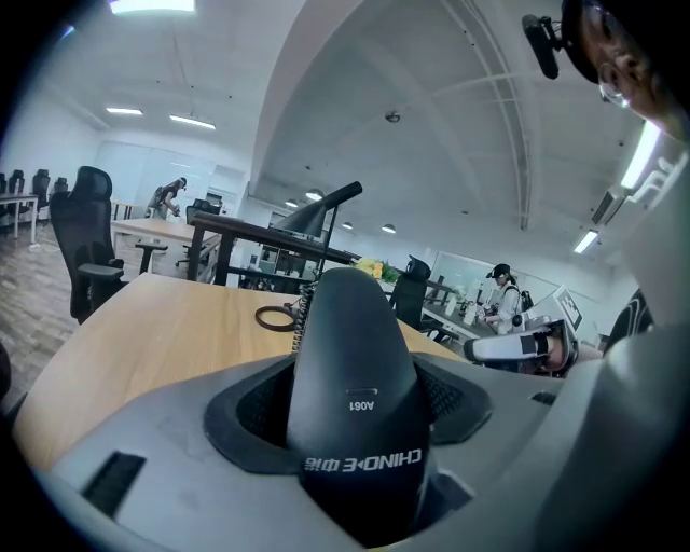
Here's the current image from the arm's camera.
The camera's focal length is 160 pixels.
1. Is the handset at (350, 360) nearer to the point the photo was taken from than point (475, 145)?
Yes
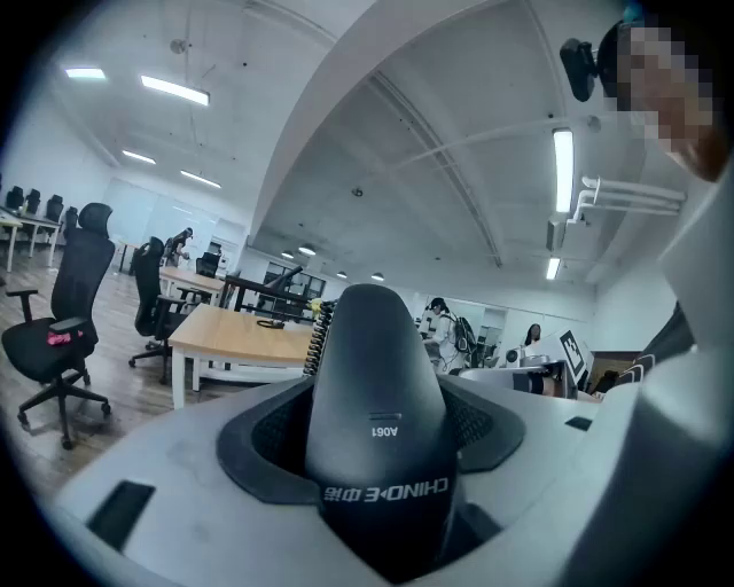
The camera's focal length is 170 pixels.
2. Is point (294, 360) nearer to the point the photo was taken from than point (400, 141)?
Yes
